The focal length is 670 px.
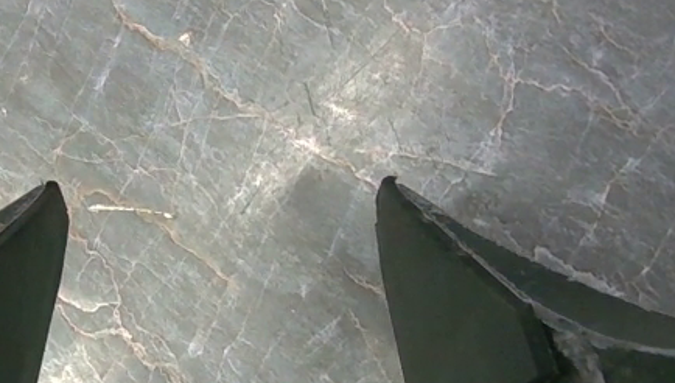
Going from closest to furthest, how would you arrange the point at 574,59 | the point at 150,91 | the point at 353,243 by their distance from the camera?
the point at 574,59 → the point at 353,243 → the point at 150,91

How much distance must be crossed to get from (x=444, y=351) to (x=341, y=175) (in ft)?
0.284

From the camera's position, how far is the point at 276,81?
0.644 ft

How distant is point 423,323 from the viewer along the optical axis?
0.121 metres

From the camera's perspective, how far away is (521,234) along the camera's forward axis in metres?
0.177

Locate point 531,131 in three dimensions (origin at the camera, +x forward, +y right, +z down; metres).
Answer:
(0.175, 0.047, -0.015)

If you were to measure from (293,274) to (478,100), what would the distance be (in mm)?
70

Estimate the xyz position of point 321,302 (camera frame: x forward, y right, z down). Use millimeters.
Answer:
(195, -5, 31)

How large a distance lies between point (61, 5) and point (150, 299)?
0.107 m

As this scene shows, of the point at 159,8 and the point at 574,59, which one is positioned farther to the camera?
the point at 159,8

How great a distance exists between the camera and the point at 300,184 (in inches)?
7.68

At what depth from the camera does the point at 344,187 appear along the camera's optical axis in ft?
0.627

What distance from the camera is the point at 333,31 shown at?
19.0 centimetres

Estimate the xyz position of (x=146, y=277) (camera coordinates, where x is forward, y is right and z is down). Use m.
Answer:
(0.214, -0.062, 0.028)

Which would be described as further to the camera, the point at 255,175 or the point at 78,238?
the point at 78,238

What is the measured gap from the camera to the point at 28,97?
228 mm

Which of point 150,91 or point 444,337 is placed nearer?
point 444,337

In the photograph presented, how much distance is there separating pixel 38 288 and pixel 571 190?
124 millimetres

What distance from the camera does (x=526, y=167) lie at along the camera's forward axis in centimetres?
17.6

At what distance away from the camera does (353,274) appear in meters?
0.191

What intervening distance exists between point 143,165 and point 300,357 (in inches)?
3.03

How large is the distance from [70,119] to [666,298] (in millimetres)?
181

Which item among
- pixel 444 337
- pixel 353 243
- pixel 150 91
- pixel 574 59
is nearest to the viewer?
pixel 444 337
